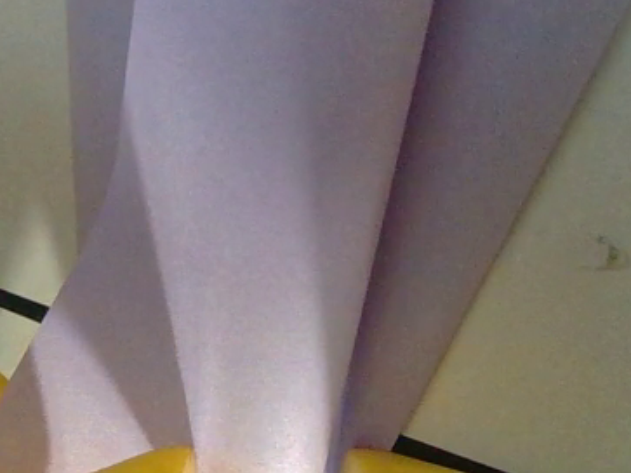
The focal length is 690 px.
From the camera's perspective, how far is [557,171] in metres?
0.072

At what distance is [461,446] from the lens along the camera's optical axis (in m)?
0.084

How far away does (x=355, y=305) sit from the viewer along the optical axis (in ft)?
0.261

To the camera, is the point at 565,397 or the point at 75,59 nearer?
the point at 565,397

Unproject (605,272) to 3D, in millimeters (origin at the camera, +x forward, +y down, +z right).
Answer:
(72, 4, 29)

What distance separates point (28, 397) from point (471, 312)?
71 millimetres

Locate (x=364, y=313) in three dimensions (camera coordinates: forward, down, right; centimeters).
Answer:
(8.5, 0.9, 0.6)

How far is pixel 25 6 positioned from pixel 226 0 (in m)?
0.052

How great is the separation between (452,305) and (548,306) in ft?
0.035

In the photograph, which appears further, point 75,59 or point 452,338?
point 75,59

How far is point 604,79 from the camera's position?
68 mm

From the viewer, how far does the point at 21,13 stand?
11.1 cm

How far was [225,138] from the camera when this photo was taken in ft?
0.265

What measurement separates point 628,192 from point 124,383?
2.73 inches

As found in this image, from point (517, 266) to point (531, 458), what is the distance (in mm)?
22

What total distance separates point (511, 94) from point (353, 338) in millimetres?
32

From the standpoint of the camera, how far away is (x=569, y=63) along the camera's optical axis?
0.070 meters

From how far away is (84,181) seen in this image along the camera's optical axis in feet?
0.362

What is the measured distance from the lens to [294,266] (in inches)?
3.17

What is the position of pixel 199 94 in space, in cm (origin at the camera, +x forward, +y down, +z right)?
(8.1, -1.7, -1.4)
